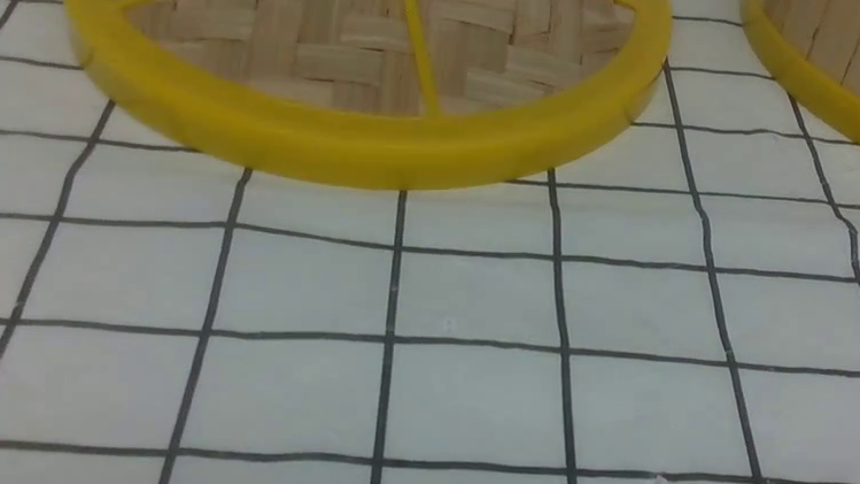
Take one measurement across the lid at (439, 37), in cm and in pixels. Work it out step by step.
Real size ≈ 21.4 cm
Edges: (74, 37), (669, 37)
Size in pixels = 669 - 74 = 595 px
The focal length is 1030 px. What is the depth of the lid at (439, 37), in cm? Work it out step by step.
Distance = focal length × real size / size in pixels = 1030 × 21.4 / 595 = 37.0 cm
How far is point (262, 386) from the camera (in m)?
0.274
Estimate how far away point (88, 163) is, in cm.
32.8
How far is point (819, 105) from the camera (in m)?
0.400
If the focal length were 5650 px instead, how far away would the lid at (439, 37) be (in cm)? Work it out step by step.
Distance = focal length × real size / size in pixels = 5650 × 21.4 / 595 = 203.2 cm
